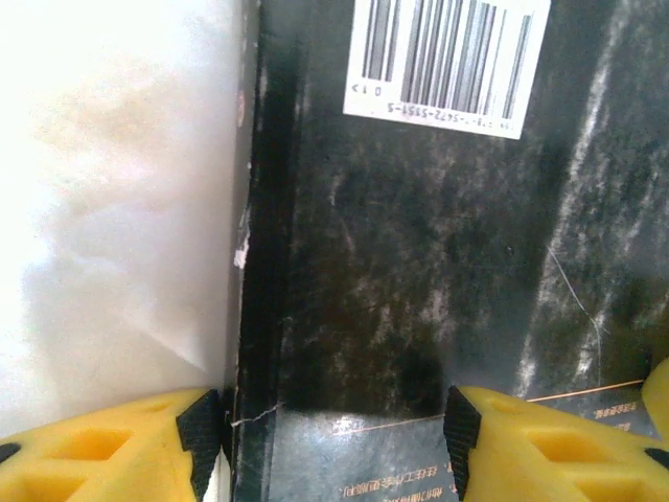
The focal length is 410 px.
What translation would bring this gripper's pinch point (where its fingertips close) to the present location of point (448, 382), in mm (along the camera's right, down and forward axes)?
(29, -3, 8)

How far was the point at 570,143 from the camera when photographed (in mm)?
96

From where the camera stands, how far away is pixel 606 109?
0.097 meters

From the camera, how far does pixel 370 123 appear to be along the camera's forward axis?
7.6 cm

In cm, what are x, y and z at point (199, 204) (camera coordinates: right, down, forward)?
(-2.4, -0.9, 7.5)

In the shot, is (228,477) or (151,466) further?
(228,477)

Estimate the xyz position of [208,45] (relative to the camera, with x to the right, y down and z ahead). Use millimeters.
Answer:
(-20, -35, 68)

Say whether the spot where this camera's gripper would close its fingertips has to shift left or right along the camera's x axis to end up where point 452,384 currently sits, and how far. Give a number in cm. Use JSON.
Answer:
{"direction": "right", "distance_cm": 3.0}

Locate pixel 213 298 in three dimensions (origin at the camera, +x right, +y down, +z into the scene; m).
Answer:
(-0.023, 0.009, 0.081)

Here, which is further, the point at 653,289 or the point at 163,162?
the point at 653,289

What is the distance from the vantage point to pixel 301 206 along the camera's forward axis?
0.248 feet

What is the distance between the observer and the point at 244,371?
8.0 cm

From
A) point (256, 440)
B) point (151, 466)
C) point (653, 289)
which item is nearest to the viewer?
point (151, 466)

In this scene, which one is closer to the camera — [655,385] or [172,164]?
[172,164]

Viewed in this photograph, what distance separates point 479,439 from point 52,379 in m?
0.079

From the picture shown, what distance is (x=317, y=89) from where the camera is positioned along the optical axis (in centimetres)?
7.1

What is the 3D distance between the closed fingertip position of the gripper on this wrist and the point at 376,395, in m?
0.011

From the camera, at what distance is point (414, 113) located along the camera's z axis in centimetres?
7.9

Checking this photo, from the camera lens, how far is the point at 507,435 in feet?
0.224

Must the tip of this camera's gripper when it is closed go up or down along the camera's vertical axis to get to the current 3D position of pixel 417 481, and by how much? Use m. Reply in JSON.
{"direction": "down", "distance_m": 0.026}

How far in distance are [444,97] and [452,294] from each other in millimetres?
43

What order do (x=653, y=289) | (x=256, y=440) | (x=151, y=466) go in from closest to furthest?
1. (x=151, y=466)
2. (x=256, y=440)
3. (x=653, y=289)

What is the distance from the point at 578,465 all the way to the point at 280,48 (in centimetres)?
7.9

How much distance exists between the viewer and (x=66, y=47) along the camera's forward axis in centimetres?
6.2

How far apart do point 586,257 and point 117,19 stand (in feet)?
0.387

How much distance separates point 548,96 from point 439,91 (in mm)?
29

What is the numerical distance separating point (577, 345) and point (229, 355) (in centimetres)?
9.8
